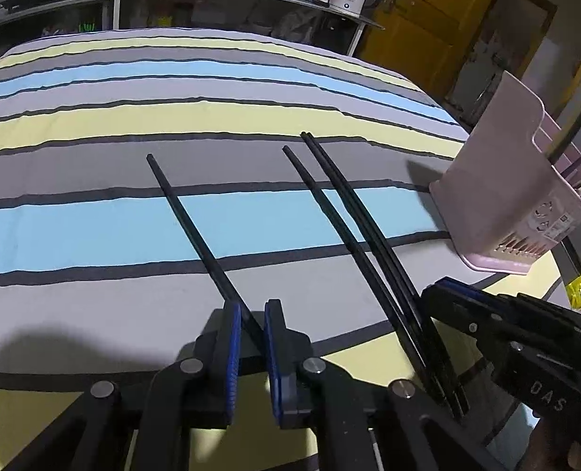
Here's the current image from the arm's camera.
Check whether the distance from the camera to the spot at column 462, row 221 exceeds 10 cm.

Yes.

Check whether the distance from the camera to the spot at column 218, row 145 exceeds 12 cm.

Yes.

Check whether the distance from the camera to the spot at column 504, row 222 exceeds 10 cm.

Yes.

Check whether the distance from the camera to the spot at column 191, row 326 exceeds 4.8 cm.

Yes.

